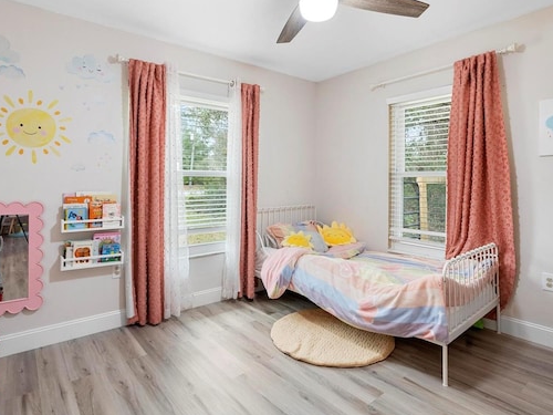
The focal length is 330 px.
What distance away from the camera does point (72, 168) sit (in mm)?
2566

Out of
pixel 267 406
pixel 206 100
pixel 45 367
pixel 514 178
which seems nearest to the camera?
pixel 267 406

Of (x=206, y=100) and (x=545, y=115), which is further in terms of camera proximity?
(x=206, y=100)

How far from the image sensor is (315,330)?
9.05ft

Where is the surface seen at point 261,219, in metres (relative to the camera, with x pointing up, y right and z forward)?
(-0.13, -0.17, 3.74)

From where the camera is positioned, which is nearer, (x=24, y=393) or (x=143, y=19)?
(x=24, y=393)

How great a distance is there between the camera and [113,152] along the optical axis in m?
2.75

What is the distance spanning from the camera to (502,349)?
8.15ft

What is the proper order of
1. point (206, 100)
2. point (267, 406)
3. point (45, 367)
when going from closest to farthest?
point (267, 406)
point (45, 367)
point (206, 100)

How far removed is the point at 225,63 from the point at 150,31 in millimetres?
806

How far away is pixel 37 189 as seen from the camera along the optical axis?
95.5 inches

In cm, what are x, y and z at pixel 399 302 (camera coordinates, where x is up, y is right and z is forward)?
(-60, 78, 213)

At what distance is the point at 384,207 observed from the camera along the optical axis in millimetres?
3515

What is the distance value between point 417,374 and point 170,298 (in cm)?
208

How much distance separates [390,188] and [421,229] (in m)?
0.51

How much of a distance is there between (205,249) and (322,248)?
1.20 metres

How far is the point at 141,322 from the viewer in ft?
9.34

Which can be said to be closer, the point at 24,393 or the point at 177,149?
the point at 24,393

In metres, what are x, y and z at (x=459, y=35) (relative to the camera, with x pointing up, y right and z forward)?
(1.51, 1.60, 2.85)

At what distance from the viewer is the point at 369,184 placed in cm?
364

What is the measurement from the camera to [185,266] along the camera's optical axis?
10.3ft

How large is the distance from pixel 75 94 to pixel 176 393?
2298 millimetres

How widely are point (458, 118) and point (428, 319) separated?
5.72ft
